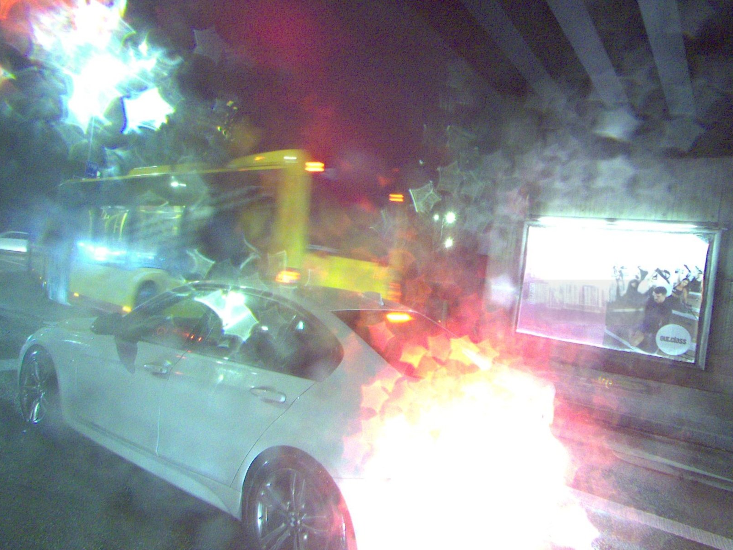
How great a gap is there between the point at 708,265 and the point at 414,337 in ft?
28.5

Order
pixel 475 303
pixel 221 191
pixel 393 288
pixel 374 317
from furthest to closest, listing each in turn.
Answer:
1. pixel 475 303
2. pixel 393 288
3. pixel 221 191
4. pixel 374 317

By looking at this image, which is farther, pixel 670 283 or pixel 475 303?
pixel 475 303

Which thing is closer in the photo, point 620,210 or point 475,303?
point 620,210

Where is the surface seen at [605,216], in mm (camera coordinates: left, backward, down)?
(-5343, -9893, -1264)

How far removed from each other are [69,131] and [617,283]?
26793mm

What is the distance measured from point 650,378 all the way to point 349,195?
754cm

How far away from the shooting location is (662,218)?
9.31 metres

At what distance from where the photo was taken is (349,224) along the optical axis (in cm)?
627

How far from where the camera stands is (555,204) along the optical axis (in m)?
10.5

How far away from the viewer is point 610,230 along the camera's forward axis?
32.0 ft

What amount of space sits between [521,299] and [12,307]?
1112 centimetres

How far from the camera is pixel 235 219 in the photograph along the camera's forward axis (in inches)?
260

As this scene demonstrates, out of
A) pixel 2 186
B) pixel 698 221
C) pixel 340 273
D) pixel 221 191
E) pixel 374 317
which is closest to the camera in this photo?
pixel 374 317

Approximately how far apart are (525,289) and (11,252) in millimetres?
33808

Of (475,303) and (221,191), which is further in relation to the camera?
(475,303)

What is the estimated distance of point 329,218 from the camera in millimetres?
5949

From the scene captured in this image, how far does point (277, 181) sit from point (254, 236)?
83 cm

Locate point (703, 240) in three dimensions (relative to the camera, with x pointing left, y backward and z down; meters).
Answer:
(-6.79, -8.80, -0.67)

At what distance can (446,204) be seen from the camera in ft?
117

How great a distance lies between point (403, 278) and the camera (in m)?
7.45

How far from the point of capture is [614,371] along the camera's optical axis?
31.3 feet

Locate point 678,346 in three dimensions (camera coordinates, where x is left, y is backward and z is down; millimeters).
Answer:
(-6373, -8906, 1409)
